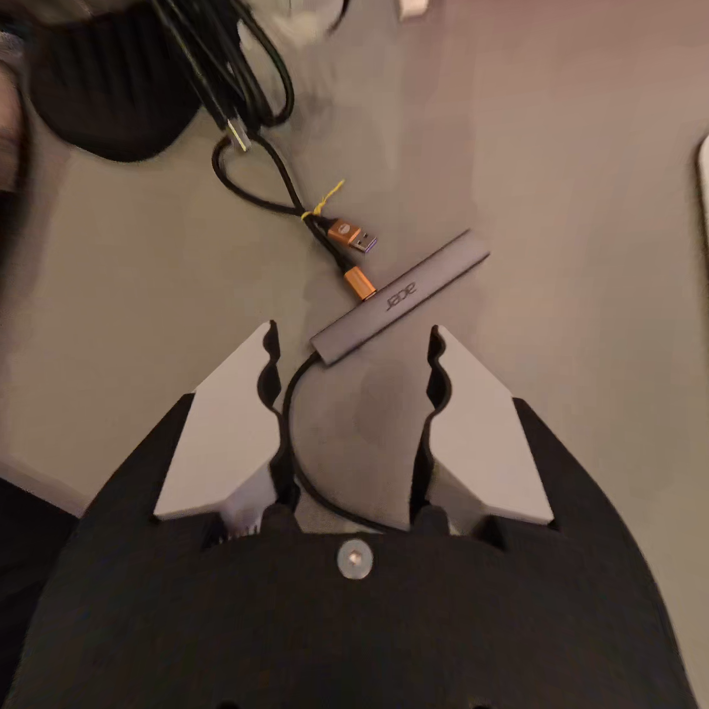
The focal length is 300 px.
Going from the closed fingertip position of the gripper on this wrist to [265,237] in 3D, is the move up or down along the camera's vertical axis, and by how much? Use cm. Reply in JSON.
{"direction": "up", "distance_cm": 6.6}

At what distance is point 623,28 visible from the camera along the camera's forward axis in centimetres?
20.4

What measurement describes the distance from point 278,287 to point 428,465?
0.161 m

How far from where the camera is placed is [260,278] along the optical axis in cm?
20.1

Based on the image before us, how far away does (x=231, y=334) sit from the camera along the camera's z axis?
197mm

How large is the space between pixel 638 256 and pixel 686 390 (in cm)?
8.2

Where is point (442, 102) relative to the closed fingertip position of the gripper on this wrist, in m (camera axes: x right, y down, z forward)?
(0.061, -0.162, 0.056)

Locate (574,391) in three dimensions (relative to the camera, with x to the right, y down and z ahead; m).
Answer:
(0.128, 0.022, 0.172)

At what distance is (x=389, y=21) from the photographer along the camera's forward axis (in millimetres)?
222

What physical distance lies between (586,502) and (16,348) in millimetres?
324

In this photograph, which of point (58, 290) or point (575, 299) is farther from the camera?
point (58, 290)

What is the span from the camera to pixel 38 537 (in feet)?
0.559

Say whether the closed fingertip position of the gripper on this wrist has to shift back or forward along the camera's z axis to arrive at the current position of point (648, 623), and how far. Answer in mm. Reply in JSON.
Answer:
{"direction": "back", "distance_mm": 106}

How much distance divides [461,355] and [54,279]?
282 millimetres

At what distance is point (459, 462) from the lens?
70 mm

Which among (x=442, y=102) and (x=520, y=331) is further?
(x=442, y=102)

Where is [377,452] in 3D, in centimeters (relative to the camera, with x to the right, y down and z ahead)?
(1.4, 5.8, 17.8)

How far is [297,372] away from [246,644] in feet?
0.487

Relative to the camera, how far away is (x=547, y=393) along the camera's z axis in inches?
6.84

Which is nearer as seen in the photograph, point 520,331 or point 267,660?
point 267,660

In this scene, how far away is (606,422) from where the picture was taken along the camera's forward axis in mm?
168

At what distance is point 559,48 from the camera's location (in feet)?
0.676

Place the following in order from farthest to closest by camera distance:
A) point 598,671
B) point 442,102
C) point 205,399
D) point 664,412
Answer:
point 442,102 → point 664,412 → point 205,399 → point 598,671

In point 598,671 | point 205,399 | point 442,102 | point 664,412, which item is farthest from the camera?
point 442,102

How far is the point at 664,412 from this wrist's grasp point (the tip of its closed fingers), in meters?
0.180

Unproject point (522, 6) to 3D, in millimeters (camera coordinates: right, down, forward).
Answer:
(121, -250, 213)

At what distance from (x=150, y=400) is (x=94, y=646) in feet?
0.593
